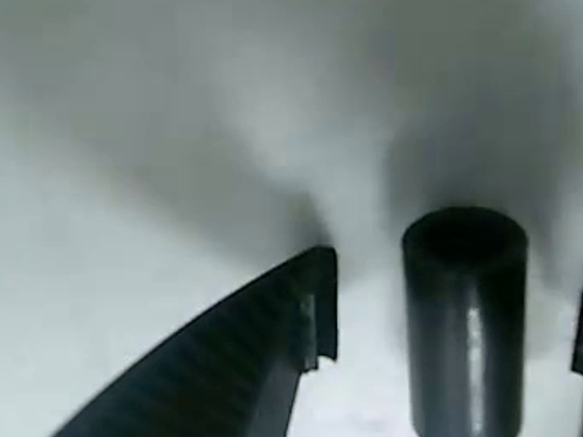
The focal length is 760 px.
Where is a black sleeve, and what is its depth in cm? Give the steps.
Pixel: (468, 327)
Endpoints: (407, 332), (524, 332)
Apparent size = 524 - 407 = 117 px
Real size ≈ 1.7 cm
Depth = focal length · real size / apparent size = 760 · 1.7 / 117 = 11.0 cm
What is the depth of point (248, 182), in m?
0.113
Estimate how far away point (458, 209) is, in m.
0.115
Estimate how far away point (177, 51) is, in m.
0.103
